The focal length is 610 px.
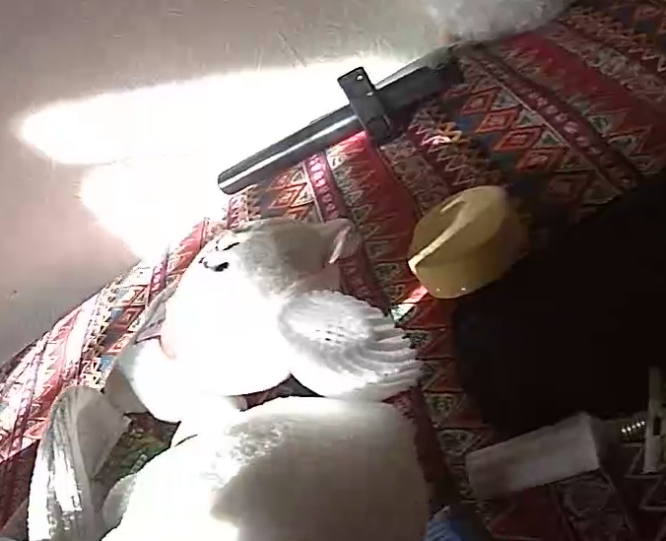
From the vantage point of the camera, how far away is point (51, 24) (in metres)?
0.58

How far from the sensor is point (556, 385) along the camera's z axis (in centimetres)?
28.7

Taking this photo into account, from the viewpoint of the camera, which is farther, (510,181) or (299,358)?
(510,181)

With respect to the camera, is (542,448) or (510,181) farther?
(510,181)

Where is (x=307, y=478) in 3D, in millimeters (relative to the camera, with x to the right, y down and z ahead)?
(-9, 92, 262)

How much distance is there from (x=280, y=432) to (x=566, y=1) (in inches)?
20.27

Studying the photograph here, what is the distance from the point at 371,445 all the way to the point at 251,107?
19.65 inches

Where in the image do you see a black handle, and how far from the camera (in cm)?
(337, 119), 60.1 cm

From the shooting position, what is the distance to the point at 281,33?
63.8cm

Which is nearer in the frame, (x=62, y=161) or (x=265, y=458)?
(x=265, y=458)

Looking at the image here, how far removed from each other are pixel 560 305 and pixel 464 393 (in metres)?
0.08

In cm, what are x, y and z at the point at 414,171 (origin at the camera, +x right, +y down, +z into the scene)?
(7.0, -8.3, 50.7)

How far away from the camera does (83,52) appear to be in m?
0.61

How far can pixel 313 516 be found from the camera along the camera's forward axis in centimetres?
25.1

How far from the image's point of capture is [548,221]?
39.2 cm

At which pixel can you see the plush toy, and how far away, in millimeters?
(258, 513), 251 millimeters

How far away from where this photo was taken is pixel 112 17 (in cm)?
59.1

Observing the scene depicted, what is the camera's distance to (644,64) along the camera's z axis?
1.416 ft

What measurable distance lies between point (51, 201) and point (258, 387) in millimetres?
479
